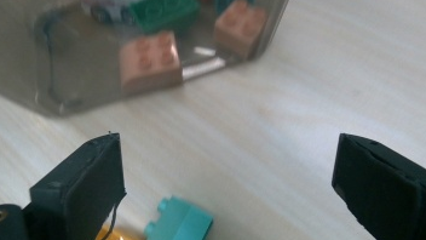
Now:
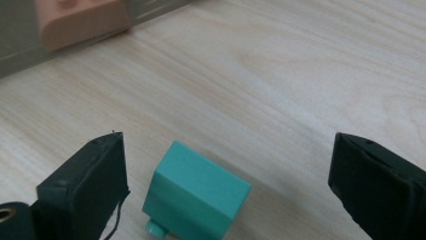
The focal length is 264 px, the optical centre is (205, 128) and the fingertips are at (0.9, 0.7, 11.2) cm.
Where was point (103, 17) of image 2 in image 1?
[166, 76]
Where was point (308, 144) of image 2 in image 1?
[302, 178]
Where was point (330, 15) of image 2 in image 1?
[327, 86]
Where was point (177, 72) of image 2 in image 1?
[213, 116]
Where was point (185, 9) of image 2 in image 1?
[223, 70]
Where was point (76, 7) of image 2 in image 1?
[151, 69]
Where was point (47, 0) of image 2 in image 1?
[132, 63]
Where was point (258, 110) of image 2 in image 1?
[269, 150]
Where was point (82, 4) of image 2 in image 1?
[155, 67]
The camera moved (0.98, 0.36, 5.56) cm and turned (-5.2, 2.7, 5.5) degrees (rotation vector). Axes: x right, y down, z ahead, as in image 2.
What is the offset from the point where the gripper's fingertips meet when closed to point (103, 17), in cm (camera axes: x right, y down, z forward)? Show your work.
Same point in image 1: (166, 76)
Lens distortion: small
Without the rotation = (166, 76) rotated by (5.2, -2.7, -5.5) degrees = (146, 55)
Disparity in x = 146 - 103 = 43 px
Pixels from centre = 146 - 205 = -59 px
Depth = (focal length * move right - pixels from centre * move ahead) / disparity = (264 * 0.98 - (-59) * 5.56) / 43 = (258.72 - (-328.04)) / 43 = 586.76 / 43 = 13.6 cm
Right of the camera = (x - centre x) * depth / focal length = (103 - 205) * 13.6 / 264 = -5.3 cm
Down from the camera = (y - centre y) * depth / focal length = (17 - 128) * 13.6 / 264 = -5.7 cm
Offset = (right, down, depth) - fingertips = (-5.3, -5.7, 13.6) - (0.9, 0.7, 11.2) = (-6.2, -6.4, 2.4) cm
Between the fingers? no
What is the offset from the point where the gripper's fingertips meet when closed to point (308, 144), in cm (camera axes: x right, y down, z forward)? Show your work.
Same point in image 1: (302, 178)
Lens distortion: small
Without the rotation = (302, 178) rotated by (5.2, -2.7, -5.5) degrees = (290, 144)
Disparity in x = 290 - 308 = -18 px
Pixels from centre = 290 - 205 = 85 px
Depth = (focal length * move right - pixels from centre * move ahead) / disparity = (264 * 0.98 - 85 * 5.56) / (-18) = (258.72 - 472.6) / (-18) = -213.88 / (-18) = 11.9 cm
Right of the camera = (x - centre x) * depth / focal length = (308 - 205) * 11.9 / 264 = 4.6 cm
Down from the camera = (y - centre y) * depth / focal length = (144 - 128) * 11.9 / 264 = 0.7 cm
Offset = (right, down, depth) - fingertips = (4.6, 0.7, 11.9) - (0.9, 0.7, 11.2) = (3.7, 0.0, 0.7) cm
Between the fingers? maybe
